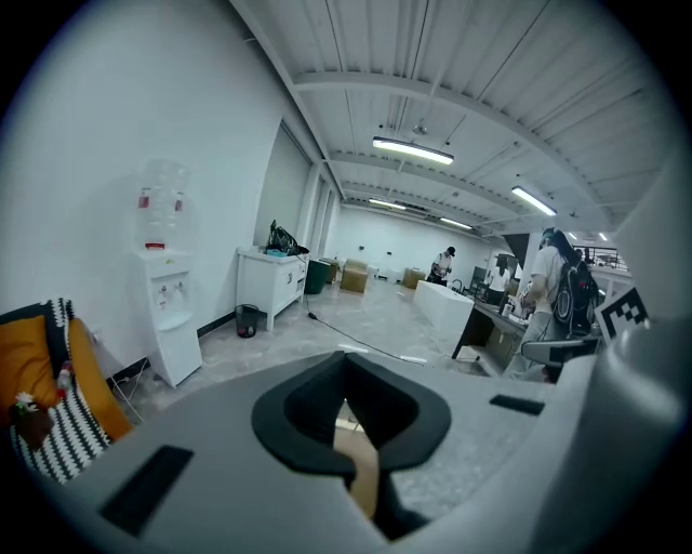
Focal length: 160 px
Judging from the image, how far is pixel (424,315) from pixel (233,183)? Report lengths in feet. No need to be exact. approx. 12 ft
Compare the depth of pixel (233,183) and pixel (382,322). Which is farther? pixel (382,322)
between pixel (270,160) and pixel (252,155) which is further from camera pixel (270,160)
